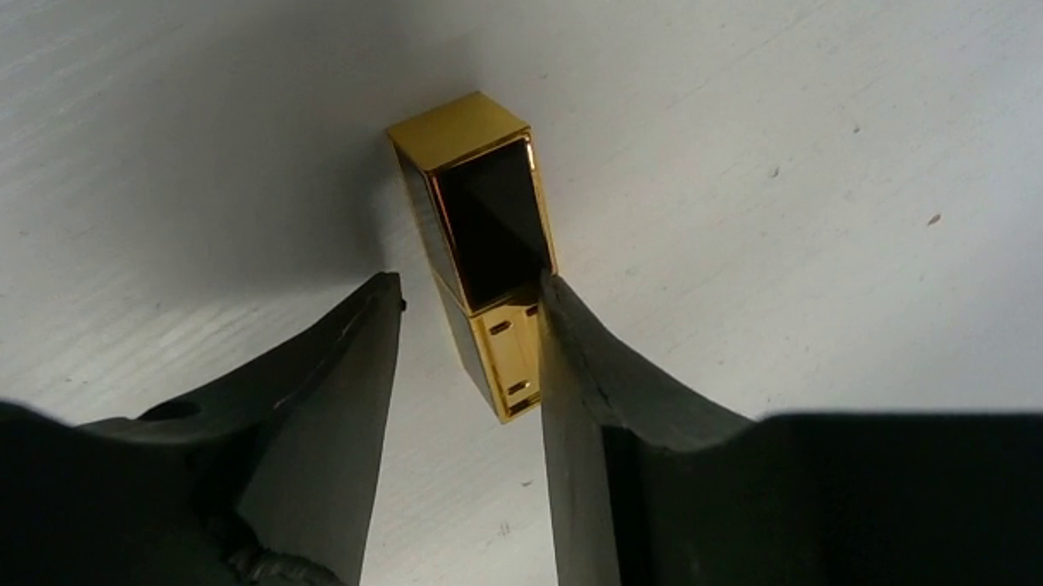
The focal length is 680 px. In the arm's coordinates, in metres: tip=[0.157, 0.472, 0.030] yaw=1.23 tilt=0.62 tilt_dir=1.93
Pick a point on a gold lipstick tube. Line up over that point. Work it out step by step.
Gold lipstick tube: pixel (478, 205)
Where the gripper would land: (465, 288)
Offset right in the image ≈ -0.001 m
Offset up in the image ≈ 0.025 m
Image right, in the arm's axes = (cos(yaw), sin(yaw)) = (cos(1.23), sin(1.23)) = (0.334, 0.942)
Image up, in the arm's axes = (-sin(yaw), cos(yaw)) = (-0.942, 0.334)
Move = offset right × image right + offset up × image up = -0.001 × (0.334, 0.942) + 0.025 × (-0.942, 0.334) = (-0.024, 0.007) m
New position = tip + move = (0.157, 0.472) + (-0.024, 0.007) = (0.133, 0.479) m
Distance to move = √((-0.024)² + 0.007²) = 0.025 m
Lined up to begin with (within 0.02 m)? 0.025 ≥ 0.02, so no
